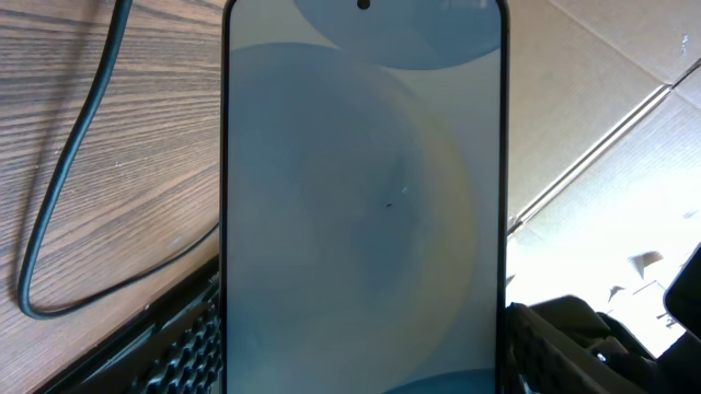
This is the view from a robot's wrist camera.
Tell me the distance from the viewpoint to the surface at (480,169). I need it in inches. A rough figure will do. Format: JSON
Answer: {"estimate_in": 4}
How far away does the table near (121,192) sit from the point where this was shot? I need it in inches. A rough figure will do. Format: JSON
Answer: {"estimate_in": 8}
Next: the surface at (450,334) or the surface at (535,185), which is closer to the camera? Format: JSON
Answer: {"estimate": "surface at (450,334)"}
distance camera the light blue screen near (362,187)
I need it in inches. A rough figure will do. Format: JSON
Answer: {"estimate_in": 4}
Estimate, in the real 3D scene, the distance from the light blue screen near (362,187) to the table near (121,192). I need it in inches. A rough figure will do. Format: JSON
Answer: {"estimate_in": 7}
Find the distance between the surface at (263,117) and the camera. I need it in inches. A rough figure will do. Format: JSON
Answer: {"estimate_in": 4}
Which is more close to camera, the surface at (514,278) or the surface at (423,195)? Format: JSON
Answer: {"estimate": "surface at (423,195)"}
